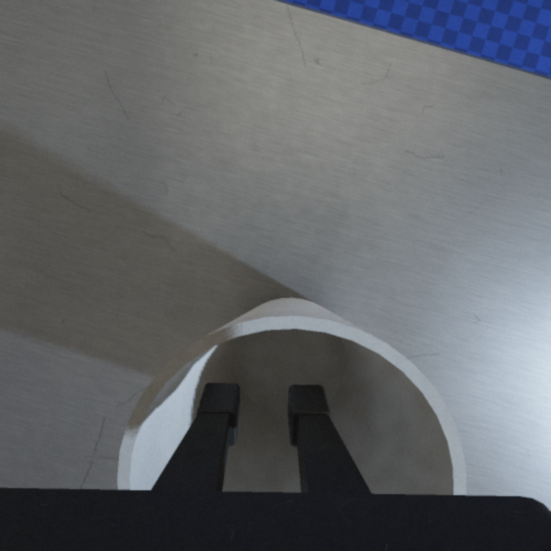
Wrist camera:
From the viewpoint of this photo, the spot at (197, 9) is 198 millimetres away.
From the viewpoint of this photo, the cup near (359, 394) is 184 millimetres away.
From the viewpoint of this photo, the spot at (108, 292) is 212 millimetres away.
